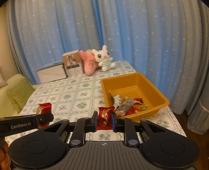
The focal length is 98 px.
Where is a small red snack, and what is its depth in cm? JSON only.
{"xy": [105, 117], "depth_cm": 13.3}
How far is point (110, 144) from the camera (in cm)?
5.5
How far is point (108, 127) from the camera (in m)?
0.13
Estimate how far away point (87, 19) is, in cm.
69.2
